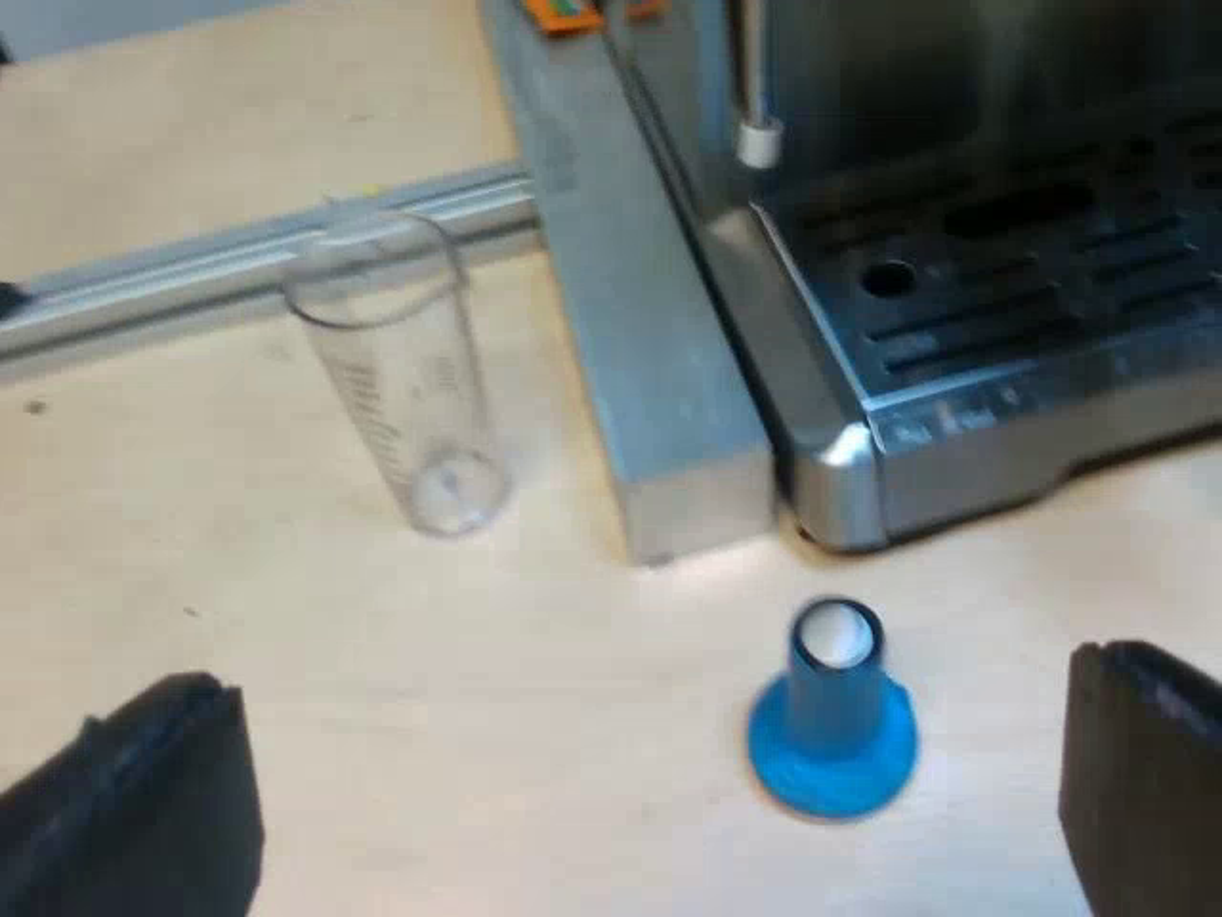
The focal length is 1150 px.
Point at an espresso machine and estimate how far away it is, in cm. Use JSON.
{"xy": [993, 325], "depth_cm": 37.9}
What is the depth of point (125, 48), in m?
0.68
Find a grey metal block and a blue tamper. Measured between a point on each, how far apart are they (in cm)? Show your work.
Grey metal block: pixel (650, 344), depth: about 40.2 cm
Blue tamper: pixel (831, 711), depth: about 30.9 cm
Difference across the image: about 11.9 cm
Depth difference = 40.2 - 30.9 = 9.3 cm
Straight-line distance = sqrt(difference across the image^2 + depth difference^2) = sqrt(11.9^2 + 9.3^2) = 15.1 cm
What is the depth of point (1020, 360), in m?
0.37
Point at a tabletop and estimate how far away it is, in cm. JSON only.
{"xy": [440, 707], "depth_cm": 37.8}
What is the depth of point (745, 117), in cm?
40.1
